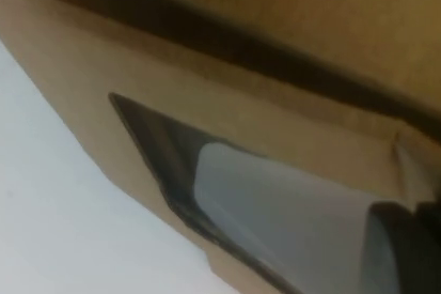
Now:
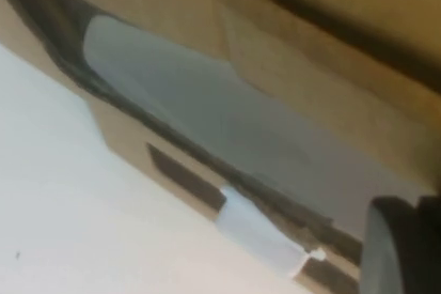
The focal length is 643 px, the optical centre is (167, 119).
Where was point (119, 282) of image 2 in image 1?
out of view
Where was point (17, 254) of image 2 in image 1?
out of view
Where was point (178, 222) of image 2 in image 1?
out of view
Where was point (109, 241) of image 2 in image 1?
out of view
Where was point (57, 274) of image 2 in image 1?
out of view
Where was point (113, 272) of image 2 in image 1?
out of view
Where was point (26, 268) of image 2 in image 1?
out of view
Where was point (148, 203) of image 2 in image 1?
out of view
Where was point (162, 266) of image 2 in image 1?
out of view
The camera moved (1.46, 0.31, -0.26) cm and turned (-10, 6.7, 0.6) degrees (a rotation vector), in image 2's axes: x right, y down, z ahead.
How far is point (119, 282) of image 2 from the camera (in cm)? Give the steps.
Same point in image 1: out of view, so can't triangulate
Depth ≈ 39.1 cm
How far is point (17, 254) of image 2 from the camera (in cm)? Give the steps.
Same point in image 1: out of view, so can't triangulate
Depth ≈ 41.5 cm
